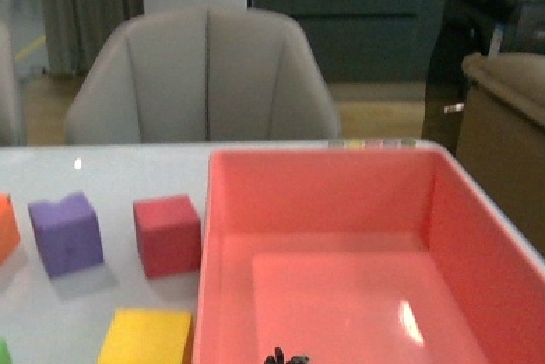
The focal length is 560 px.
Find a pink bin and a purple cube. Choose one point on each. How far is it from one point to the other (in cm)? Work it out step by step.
Pink bin: pixel (371, 263), depth: about 58.3 cm
Purple cube: pixel (66, 226), depth: about 55.0 cm
Offset across the image: about 31.2 cm
Depth offset = 58.3 - 55.0 = 3.3 cm
Distance = sqrt(offset across the image^2 + depth offset^2) = sqrt(31.2^2 + 3.3^2) = 31.4 cm
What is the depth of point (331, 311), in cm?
52.0
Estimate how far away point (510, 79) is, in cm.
146.2
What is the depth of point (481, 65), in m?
1.615
